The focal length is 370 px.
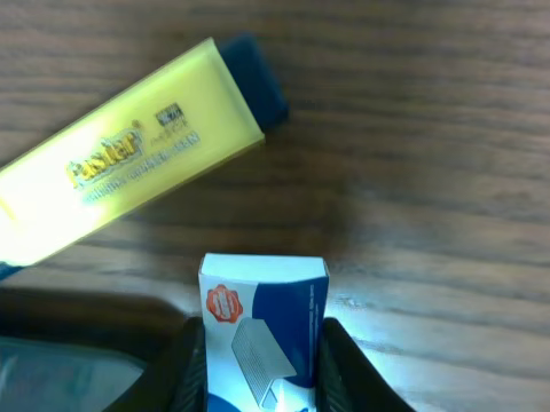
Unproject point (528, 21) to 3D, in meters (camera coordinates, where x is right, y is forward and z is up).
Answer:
(0.062, 0.092, 0.045)

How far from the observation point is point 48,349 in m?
0.092

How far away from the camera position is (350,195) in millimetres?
102

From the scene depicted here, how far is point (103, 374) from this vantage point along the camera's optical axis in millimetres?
88

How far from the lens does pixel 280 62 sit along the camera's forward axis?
0.312 ft

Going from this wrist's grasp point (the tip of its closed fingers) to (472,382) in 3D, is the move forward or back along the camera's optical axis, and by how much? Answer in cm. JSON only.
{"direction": "forward", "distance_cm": 1.9}

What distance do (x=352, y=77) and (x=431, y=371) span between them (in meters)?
0.089

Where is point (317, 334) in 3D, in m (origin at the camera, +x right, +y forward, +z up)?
(0.009, 0.083, -0.029)

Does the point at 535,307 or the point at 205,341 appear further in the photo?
the point at 535,307

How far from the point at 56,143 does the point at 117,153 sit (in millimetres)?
15

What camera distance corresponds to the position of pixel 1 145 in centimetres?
10.1

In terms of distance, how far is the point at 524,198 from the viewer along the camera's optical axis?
0.102 meters

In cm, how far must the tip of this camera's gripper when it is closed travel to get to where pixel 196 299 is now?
2.4

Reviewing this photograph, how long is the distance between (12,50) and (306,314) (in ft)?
0.333

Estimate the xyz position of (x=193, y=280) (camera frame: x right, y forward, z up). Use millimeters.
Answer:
(-24, 108, -22)

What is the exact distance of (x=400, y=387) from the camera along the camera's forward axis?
4.51 inches

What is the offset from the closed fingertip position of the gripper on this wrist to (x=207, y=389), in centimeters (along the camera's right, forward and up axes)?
(-1.1, -0.8, -1.0)

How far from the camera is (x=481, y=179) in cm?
10.1

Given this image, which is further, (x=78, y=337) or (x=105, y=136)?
(x=78, y=337)

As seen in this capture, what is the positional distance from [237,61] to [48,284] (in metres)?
0.087

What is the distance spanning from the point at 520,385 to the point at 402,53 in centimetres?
10.3

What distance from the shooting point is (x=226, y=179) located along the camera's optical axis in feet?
0.333

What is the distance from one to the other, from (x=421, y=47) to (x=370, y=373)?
7.7 cm

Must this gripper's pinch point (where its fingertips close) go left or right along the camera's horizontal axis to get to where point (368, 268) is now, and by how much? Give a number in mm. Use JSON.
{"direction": "right", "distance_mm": 31}

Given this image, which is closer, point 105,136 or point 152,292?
point 105,136
